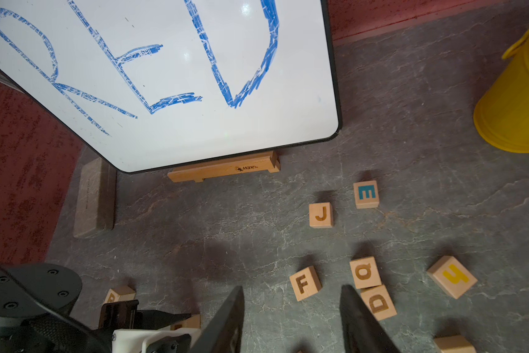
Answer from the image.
Along the tool axis, the whiteboard at (189,64) sits beyond the tool tip by 20.1 cm.
In the left-right direction, the whiteboard at (189,64) is displaced from the claw by 11.6 cm left.
Relative to where the jaws point in the wrist view, the whiteboard at (189,64) is 9.3 cm up.
